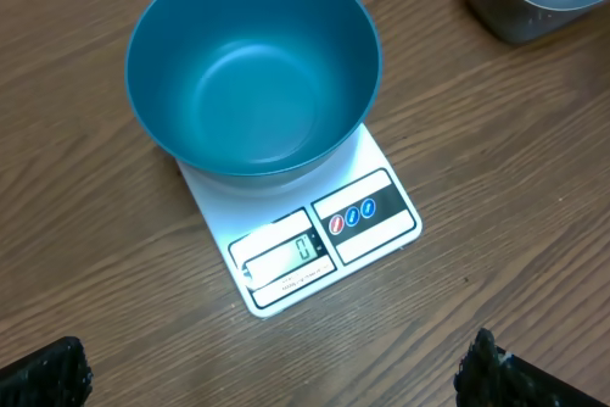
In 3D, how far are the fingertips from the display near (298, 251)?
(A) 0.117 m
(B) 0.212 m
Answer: B
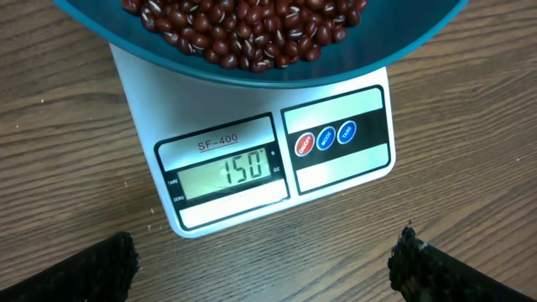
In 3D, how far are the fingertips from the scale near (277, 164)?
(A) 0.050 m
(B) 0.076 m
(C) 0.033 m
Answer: B
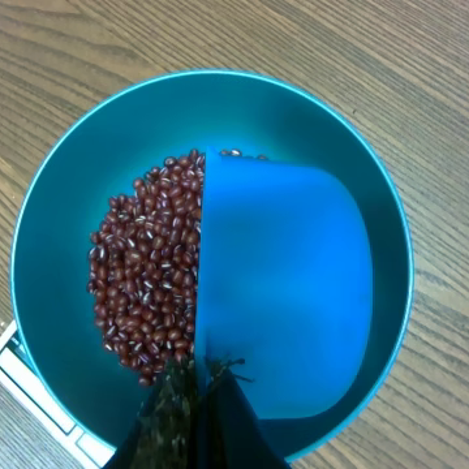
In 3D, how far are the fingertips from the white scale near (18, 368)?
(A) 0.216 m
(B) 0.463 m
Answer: A
